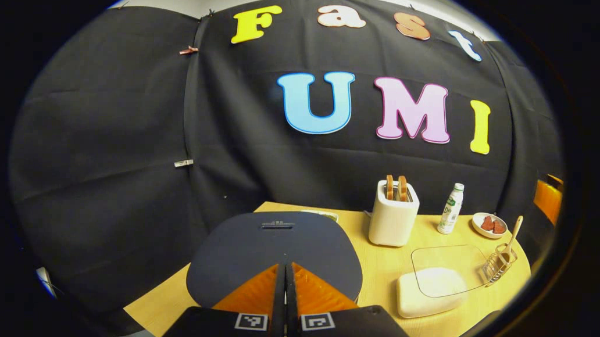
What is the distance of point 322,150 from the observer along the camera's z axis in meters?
0.78

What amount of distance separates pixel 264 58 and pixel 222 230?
2.813 ft

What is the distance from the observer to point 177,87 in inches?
27.74

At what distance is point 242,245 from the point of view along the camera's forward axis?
18.2 cm

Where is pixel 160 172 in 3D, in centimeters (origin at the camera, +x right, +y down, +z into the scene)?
(-62.7, 1.2, 66.6)

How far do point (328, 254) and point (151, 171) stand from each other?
32.17 inches

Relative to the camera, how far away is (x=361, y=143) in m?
0.74

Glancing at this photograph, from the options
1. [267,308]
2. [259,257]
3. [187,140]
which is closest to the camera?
[267,308]

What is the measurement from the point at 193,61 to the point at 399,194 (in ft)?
3.88

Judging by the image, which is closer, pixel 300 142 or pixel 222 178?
pixel 300 142

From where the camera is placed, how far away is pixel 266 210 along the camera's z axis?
798 mm

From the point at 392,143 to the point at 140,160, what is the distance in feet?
3.49

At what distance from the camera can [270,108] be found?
0.79 metres

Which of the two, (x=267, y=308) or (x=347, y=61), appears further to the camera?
(x=347, y=61)

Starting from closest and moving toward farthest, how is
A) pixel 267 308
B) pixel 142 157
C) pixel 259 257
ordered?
pixel 267 308
pixel 259 257
pixel 142 157

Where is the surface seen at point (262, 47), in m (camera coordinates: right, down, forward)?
(-0.163, -0.675, 0.710)

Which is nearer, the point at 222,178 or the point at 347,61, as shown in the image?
the point at 347,61

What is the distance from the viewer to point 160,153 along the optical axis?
664 millimetres

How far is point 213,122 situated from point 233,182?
0.36 m

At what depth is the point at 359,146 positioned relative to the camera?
74.4 centimetres

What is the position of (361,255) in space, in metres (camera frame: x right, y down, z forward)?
(0.185, 0.282, 0.461)

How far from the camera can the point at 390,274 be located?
36.3 cm

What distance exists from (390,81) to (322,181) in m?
0.59
